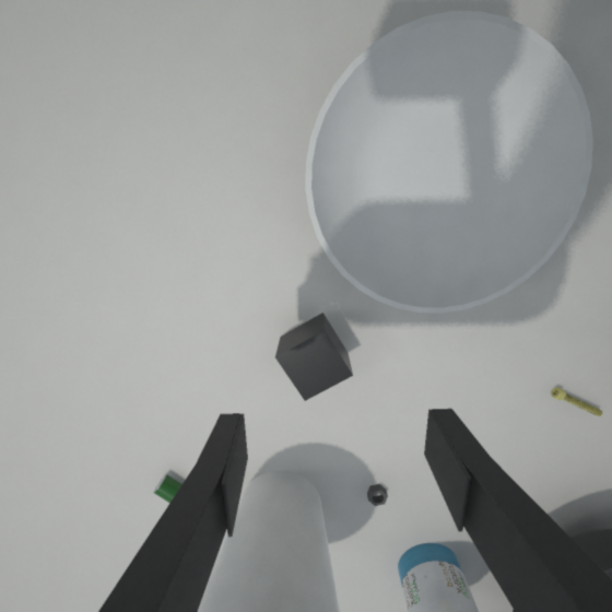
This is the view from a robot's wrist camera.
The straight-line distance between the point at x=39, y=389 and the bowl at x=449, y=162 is 12 inches.
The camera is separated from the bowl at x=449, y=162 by 8 inches.
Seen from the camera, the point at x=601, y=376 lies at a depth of 9 inches.
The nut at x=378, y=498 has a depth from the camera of 10 inches.
